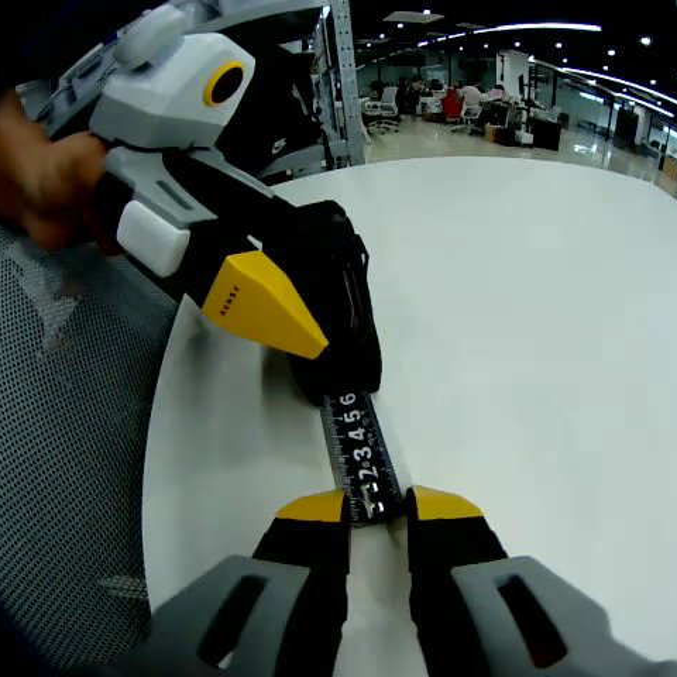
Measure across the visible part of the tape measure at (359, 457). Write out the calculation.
True size ≈ 2.5 cm
Edge pixels: (332, 466), (386, 449)
Size in pixels = sqrt((386 - 332)^2 + (466 - 449)^2) = 57 px
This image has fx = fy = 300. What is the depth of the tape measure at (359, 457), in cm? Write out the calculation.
Depth = focal length * true size / size in pixels = 300 * 2.5 / 57 = 13.2 cm
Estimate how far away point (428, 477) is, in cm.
12.8
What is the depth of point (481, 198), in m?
0.32
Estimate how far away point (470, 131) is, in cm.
353.6
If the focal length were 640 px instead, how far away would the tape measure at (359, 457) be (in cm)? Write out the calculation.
Depth = focal length * true size / size in pixels = 640 * 2.5 / 57 = 28.1 cm
